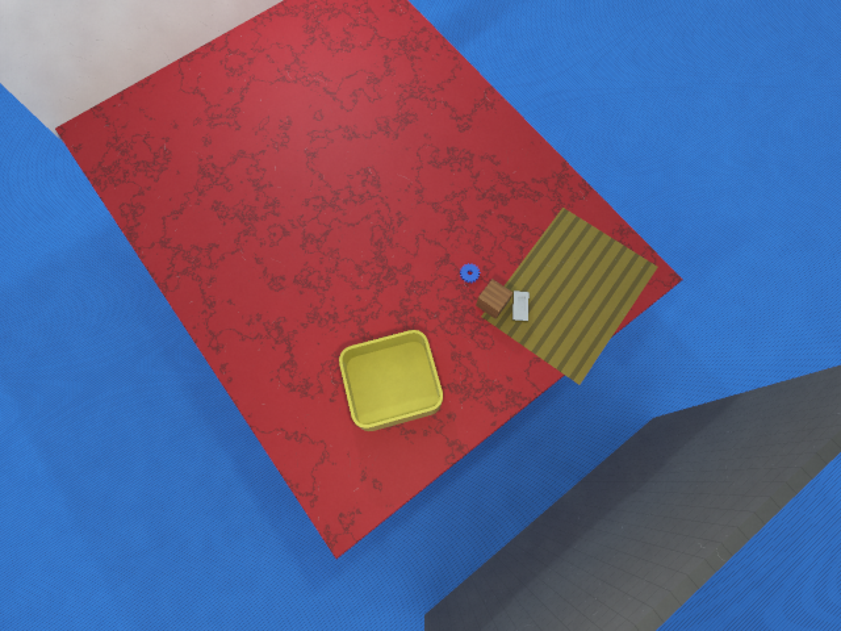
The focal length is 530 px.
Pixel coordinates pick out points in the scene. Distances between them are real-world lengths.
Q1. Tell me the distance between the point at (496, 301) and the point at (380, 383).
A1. 29.8cm

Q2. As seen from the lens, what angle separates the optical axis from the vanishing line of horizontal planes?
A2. 72°

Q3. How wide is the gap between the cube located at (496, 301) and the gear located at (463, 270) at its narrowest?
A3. 3.1cm

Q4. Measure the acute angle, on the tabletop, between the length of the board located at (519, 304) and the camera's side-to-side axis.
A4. 85°

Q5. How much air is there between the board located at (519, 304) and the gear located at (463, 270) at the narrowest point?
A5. 8.2cm

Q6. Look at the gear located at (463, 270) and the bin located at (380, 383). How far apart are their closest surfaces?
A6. 16.8cm

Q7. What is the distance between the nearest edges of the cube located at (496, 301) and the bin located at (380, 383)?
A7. 14.2cm

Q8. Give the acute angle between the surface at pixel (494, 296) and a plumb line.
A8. 90°

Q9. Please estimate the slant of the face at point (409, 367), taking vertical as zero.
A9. 90°

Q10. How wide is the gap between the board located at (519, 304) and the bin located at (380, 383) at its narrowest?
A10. 19.5cm

